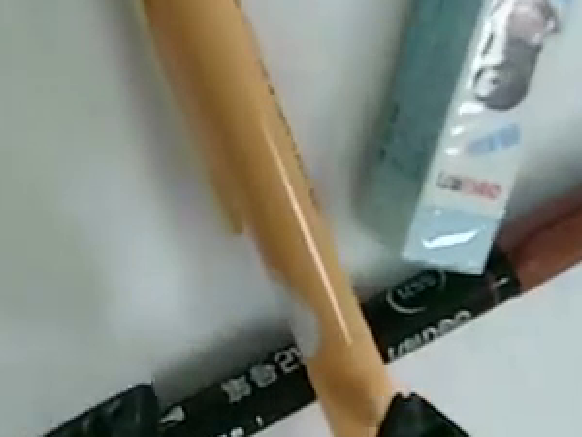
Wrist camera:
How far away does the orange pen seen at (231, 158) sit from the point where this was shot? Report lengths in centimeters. 14.3 cm
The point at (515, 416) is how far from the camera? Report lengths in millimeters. 212 mm
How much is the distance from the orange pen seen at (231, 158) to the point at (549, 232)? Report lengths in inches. 2.9 in
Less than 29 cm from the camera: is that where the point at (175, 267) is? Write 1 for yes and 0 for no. 1
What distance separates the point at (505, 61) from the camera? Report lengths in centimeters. 16.2 cm
